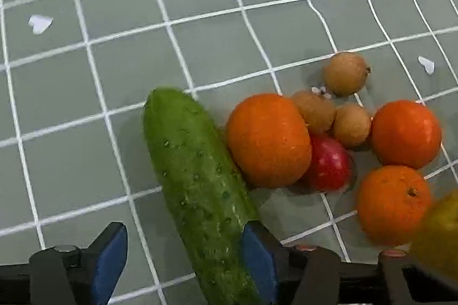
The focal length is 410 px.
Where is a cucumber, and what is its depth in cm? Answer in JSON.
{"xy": [208, 199], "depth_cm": 17.2}
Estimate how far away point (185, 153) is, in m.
0.180
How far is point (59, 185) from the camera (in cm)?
20.1
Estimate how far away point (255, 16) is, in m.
0.249
